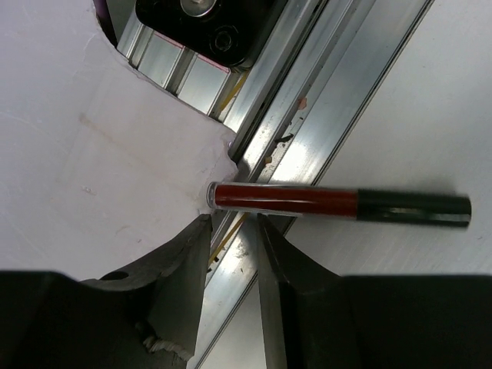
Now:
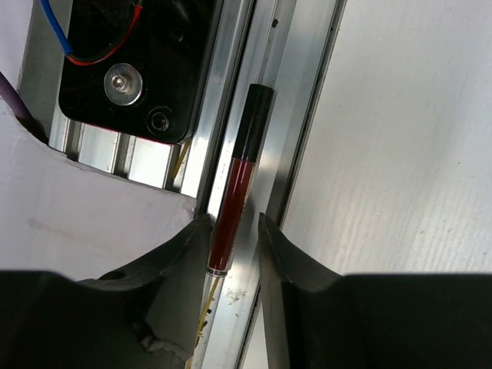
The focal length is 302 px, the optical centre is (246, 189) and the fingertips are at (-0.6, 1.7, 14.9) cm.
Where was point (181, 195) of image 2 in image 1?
[222, 126]
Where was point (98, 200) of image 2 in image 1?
[144, 110]
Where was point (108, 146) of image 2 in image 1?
[169, 61]
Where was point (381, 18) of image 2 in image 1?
out of view
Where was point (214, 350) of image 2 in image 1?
[208, 299]
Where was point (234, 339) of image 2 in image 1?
[233, 292]
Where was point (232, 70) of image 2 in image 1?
[311, 15]
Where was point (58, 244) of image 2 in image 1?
[97, 143]
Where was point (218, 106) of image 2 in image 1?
[285, 45]
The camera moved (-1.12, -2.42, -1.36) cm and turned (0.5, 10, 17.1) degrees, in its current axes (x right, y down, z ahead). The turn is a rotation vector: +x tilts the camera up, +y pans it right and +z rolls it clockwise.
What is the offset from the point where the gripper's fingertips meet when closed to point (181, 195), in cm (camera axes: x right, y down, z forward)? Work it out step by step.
Match in image 1: (222, 126)
Lens distortion: small
Corrected for the turn = (222, 126) rotated by (-0.5, -10, -17.1) degrees = (151, 145)
Shift in y = 145 − 195 = -50 px
Pixels from centre = 145 − 189 = -44 px
Depth = (focal length × move down − pixels from centre × move ahead) ÷ shift = (302 × (-2.42) − (-44) × (-1.36)) ÷ (-50) = (-730.84 − 59.84) ÷ (-50) = -790.68 ÷ (-50) = 15.8 cm
Right of the camera = (x − centre x) × depth ÷ focal length = (181 − 246) × 15.8 ÷ 302 = -3.4 cm
Down from the camera = (y − centre y) × depth ÷ focal length = (195 − 189) × 15.8 ÷ 302 = 0.3 cm
Offset = (right, down, depth) − fingertips = (-3.4, 0.3, 15.8) − (-0.6, 1.7, 14.9) = (-2.8, -1.4, 0.9) cm
Between the fingers? no
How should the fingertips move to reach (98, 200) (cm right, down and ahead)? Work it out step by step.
Match in image 1: (144, 110)
Lens distortion: small
Corrected for the turn = (144, 110) rotated by (-0.5, -10, -17.1) degrees = (61, 151)
Shift in y = 151 − 200 = -49 px
Pixels from centre = 151 − 189 = -38 px
Depth = (focal length × move down − pixels from centre × move ahead) ÷ shift = (302 × (-2.42) − (-38) × (-1.36)) ÷ (-49) = (-730.84 − 51.68) ÷ (-49) = -782.52 ÷ (-49) = 16.0 cm
Right of the camera = (x − centre x) × depth ÷ focal length = (98 − 246) × 16.0 ÷ 302 = -7.8 cm
Down from the camera = (y − centre y) × depth ÷ focal length = (200 − 189) × 16.0 ÷ 302 = 0.6 cm
Offset = (right, down, depth) − fingertips = (-7.8, 0.6, 16.0) − (-0.6, 1.7, 14.9) = (-7.2, -1.1, 1.1) cm
Between the fingers? no
